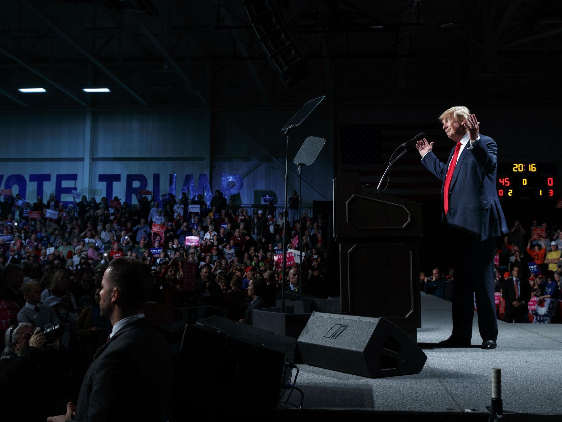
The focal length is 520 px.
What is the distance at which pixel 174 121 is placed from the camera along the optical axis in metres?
19.2

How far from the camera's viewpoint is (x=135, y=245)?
15.3 m

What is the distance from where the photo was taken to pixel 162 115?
63.3ft

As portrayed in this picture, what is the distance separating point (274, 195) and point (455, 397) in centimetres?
1646

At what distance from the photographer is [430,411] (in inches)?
78.7

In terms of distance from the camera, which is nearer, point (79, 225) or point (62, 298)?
point (62, 298)

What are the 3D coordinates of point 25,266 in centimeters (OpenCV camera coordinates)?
(-476, 103, 962)

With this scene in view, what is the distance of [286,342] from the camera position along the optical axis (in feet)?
8.11

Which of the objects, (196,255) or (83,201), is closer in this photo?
(196,255)

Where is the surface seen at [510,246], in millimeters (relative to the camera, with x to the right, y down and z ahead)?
(5591, 853, 12674)

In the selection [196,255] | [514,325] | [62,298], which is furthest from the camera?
[196,255]

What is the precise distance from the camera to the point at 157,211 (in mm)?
16586

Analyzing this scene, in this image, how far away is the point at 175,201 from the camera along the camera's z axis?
17575mm

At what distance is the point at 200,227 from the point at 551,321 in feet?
30.8

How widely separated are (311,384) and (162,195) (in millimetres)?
15854

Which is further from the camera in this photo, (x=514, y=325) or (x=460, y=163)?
(x=514, y=325)

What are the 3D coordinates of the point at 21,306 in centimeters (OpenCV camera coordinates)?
(-309, 114, 615)

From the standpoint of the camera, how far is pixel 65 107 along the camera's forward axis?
1948 centimetres

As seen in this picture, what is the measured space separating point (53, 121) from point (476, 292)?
19555 millimetres

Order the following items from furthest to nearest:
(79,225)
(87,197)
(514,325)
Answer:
(87,197)
(79,225)
(514,325)

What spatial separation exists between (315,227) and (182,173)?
642cm

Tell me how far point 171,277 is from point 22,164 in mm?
14607

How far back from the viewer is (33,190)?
19.4 m
